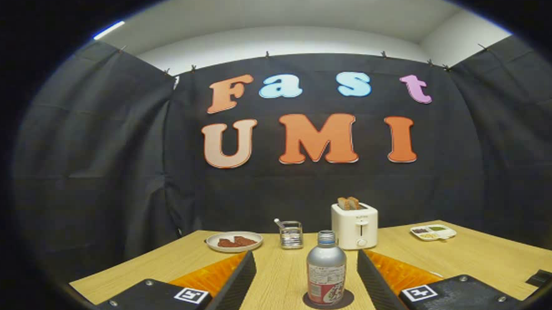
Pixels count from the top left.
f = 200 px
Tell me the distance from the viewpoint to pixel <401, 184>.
Approximately 75.8 cm
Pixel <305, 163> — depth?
Approximately 84.4 cm
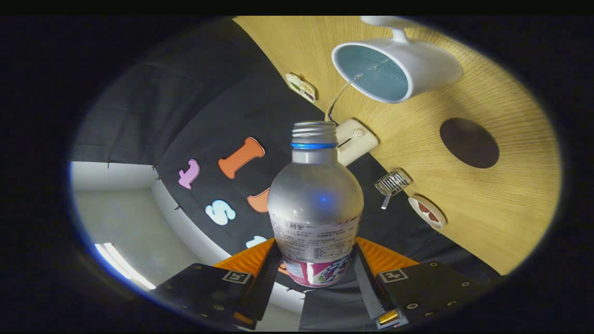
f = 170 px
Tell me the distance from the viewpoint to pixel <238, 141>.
Approximately 75.4 cm
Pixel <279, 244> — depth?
Approximately 11.4 cm
